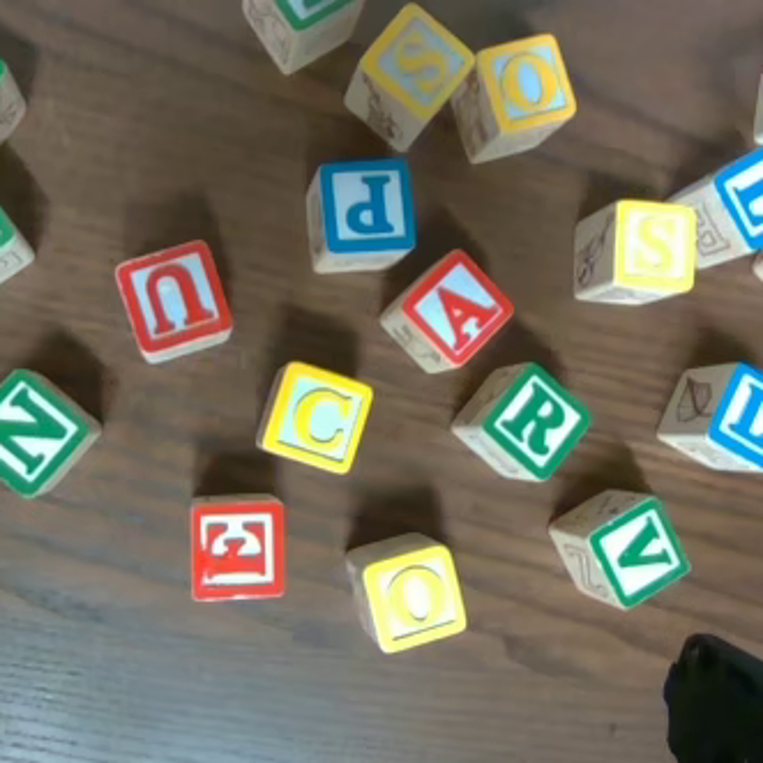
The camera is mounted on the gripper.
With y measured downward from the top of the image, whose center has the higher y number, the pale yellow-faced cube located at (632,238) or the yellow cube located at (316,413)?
The yellow cube.
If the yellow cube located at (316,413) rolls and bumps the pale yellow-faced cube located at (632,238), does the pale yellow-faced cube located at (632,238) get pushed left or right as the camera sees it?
Right.
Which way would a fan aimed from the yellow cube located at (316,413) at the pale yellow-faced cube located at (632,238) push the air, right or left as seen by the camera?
Right.
